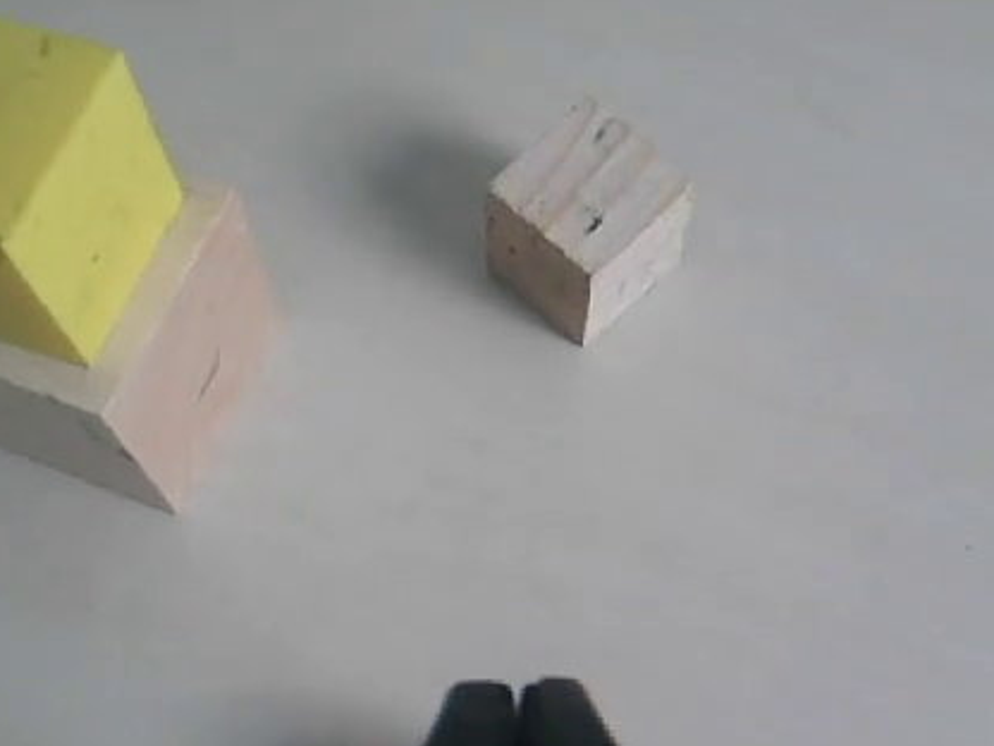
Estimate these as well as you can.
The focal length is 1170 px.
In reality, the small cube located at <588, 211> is 0.07 m wide.
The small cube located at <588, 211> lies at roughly 0.38 m from the camera.
